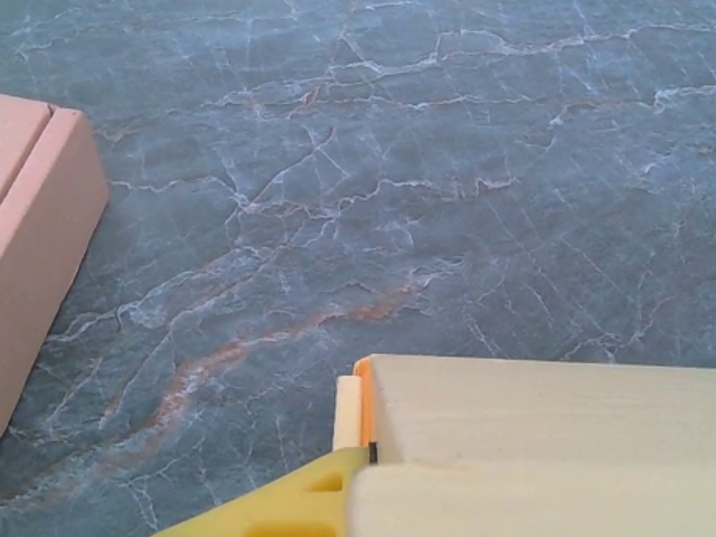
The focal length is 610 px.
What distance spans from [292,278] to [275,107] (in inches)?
2.81

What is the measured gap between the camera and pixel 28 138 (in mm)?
154

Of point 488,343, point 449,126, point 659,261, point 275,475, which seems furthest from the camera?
point 449,126

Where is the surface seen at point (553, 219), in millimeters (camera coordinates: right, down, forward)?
(68, -17, 209)

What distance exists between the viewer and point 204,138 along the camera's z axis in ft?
0.698

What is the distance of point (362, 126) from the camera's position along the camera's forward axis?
222 mm

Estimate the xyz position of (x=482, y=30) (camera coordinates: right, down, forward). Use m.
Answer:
(0.053, -0.102, 0.256)

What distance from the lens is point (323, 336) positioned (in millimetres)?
180

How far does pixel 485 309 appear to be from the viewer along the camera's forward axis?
0.621 ft

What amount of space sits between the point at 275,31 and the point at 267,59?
0.055 ft

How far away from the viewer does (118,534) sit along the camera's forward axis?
0.490 feet

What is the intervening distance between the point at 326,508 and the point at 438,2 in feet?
0.794

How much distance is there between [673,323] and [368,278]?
9.9cm

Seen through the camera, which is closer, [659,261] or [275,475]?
[275,475]

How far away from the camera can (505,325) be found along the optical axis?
0.187 m

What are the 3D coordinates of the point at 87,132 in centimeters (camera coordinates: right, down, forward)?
(-7.3, -3.7, 16.5)

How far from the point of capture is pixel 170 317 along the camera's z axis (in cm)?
17.8

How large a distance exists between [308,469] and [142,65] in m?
0.190

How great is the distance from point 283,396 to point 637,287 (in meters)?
0.120

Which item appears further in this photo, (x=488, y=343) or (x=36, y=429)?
(x=488, y=343)

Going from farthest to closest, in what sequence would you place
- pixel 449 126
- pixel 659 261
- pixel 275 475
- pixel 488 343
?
pixel 449 126 > pixel 659 261 > pixel 488 343 > pixel 275 475

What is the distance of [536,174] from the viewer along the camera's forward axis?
0.219 meters

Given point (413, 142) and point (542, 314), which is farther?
point (413, 142)
